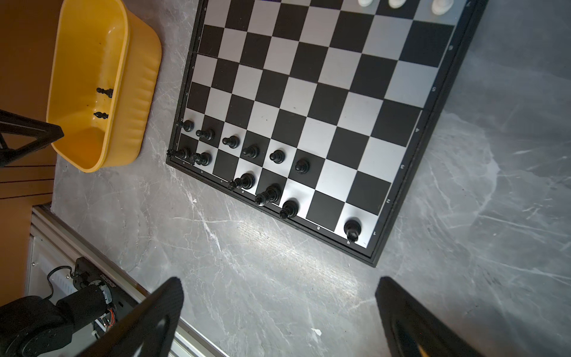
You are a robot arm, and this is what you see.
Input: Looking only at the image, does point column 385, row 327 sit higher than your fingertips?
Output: nope
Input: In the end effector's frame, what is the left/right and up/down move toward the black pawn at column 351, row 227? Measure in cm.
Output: 7.8 cm to the right / 5.3 cm down
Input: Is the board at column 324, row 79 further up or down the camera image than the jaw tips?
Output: up
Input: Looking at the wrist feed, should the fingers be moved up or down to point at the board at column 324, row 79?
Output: up
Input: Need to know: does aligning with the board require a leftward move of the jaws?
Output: nope
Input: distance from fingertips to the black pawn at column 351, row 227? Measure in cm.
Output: 13.6 cm
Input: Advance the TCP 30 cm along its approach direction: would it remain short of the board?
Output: nope
